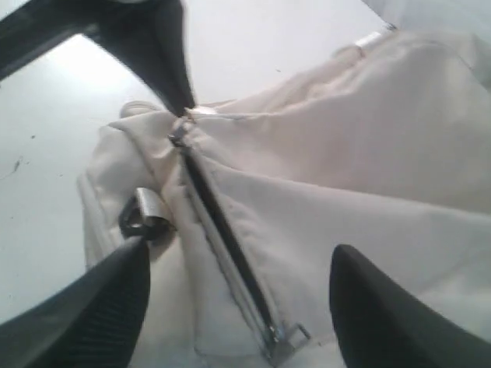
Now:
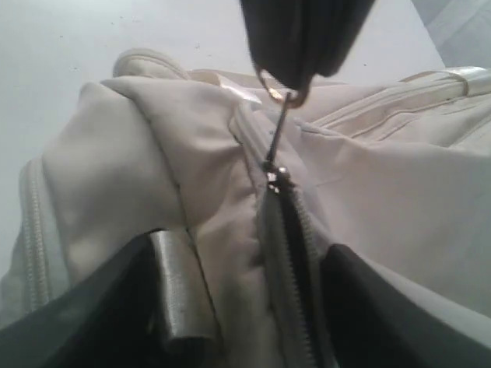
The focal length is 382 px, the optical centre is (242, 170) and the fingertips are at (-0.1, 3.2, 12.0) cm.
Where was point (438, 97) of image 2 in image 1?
[342, 66]
